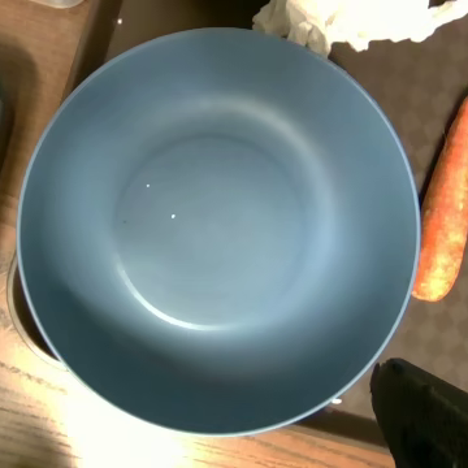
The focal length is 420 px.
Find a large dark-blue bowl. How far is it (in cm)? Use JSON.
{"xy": [219, 219], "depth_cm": 25.2}
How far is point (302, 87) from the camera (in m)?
0.225
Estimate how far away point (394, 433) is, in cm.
8.8
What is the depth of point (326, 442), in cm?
27.0
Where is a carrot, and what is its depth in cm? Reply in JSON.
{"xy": [450, 195], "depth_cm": 24.4}
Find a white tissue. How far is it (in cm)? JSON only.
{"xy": [317, 24], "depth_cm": 23.5}
